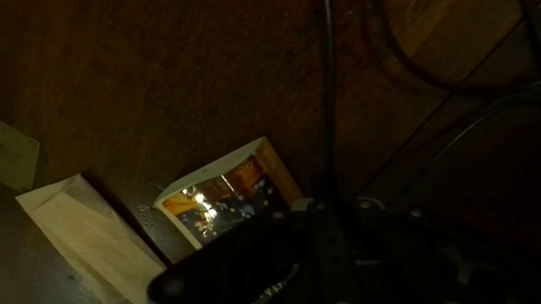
1. what depth is the glossy paperback at x=230, y=196 at
(A) 5.3 in
(B) 9.3 in
(B) 9.3 in
2. what depth is the spot at pixel x=509, y=34 at
(A) 32.9 in
(B) 15.7 in
(C) 3.6 in
(D) 7.5 in
(D) 7.5 in
3. what depth is the spot at pixel x=314, y=172 at
(A) 5.6 in
(B) 10.2 in
(B) 10.2 in
4. what depth is the spot at pixel x=37, y=242 at
(A) 14.4 in
(B) 20.7 in
(C) 42.8 in
(D) 29.8 in
(A) 14.4 in
